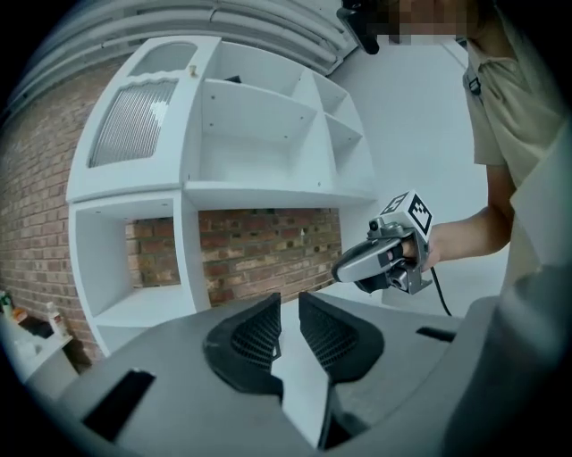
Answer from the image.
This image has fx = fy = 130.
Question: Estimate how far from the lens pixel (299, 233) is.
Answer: That's 72.0 centimeters.

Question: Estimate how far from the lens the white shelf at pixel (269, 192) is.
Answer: That's 33.7 centimeters.

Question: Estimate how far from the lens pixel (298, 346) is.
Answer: That's 39.5 centimeters.

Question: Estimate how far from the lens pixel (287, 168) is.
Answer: That's 60.5 centimeters.

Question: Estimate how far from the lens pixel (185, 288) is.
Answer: That's 20.8 centimeters.

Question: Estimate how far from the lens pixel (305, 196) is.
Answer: That's 42.2 centimeters.

